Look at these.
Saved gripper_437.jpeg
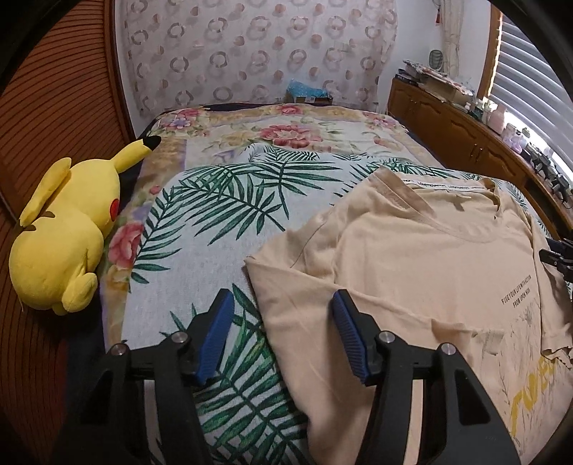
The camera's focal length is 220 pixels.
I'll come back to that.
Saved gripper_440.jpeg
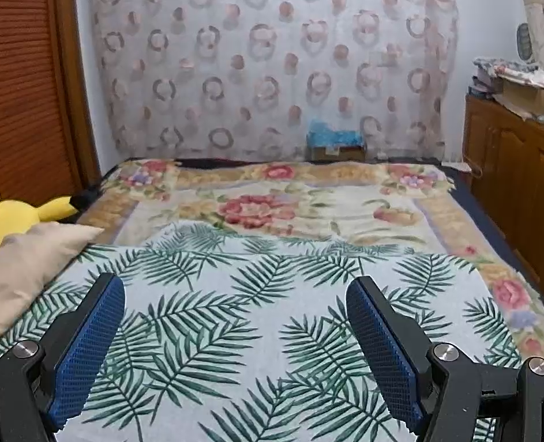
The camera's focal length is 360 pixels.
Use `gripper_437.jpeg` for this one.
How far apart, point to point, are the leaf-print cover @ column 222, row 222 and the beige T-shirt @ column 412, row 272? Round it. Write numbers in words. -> six inches
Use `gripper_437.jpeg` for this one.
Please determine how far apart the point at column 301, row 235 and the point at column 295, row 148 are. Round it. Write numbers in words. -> twenty-eight inches
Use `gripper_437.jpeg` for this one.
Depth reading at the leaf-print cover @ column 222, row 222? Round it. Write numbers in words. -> six inches
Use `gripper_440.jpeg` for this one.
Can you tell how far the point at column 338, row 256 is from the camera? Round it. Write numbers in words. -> eighteen inches
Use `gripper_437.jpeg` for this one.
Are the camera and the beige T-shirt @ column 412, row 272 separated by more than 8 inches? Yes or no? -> no
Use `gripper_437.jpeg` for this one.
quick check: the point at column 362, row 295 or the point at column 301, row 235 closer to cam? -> the point at column 362, row 295
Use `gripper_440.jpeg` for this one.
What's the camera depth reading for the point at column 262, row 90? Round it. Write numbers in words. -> seventy-nine inches
